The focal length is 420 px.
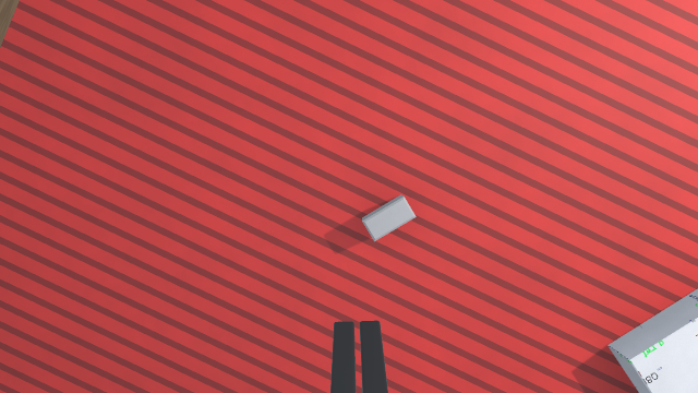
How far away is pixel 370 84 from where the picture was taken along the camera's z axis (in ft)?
1.052

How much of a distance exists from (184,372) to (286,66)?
260mm

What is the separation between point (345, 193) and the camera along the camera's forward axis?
32.6 cm

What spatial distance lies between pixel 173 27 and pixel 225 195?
0.135 meters

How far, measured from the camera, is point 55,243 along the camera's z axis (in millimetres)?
335

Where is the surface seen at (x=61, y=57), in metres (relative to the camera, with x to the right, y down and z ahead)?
(-0.225, -0.109, 0.325)

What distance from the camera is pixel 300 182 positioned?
32.7 cm

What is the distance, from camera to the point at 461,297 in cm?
33.0

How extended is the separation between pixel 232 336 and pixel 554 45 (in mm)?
339

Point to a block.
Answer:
(388, 217)

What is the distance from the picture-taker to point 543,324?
329 millimetres

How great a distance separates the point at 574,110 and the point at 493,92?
6.3 cm

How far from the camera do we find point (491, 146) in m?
0.321

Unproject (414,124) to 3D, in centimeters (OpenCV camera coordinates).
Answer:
(5.1, -5.5, 32.2)

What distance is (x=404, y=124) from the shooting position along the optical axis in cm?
32.2

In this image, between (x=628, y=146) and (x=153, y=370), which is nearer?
(x=628, y=146)
